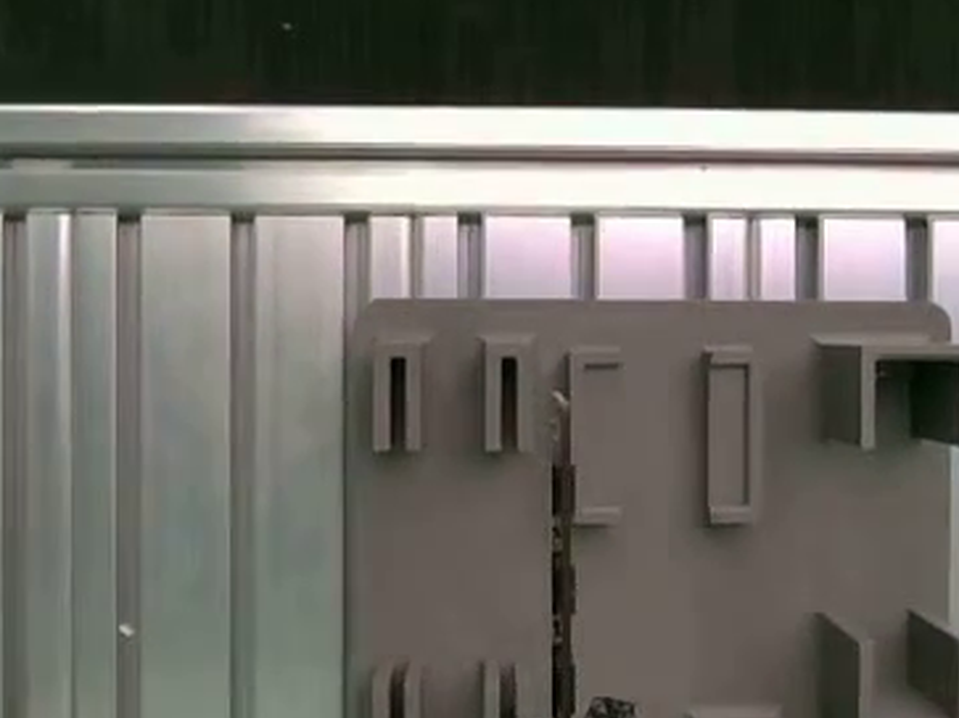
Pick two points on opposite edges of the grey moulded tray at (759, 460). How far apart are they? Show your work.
Actual size: about 20.9 cm
Edge pixels: (350, 583), (947, 583)
Size in pixels = 947 - 350 = 597 px
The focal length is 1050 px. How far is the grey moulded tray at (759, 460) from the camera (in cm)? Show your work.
Depth = focal length * actual size / size in pixels = 1050 * 20.9 / 597 = 36.8 cm
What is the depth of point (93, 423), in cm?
36.3
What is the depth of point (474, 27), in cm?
118.8
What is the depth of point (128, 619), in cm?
36.4
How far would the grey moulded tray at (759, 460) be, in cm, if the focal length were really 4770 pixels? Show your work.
Depth = focal length * actual size / size in pixels = 4770 * 20.9 / 597 = 167.0 cm
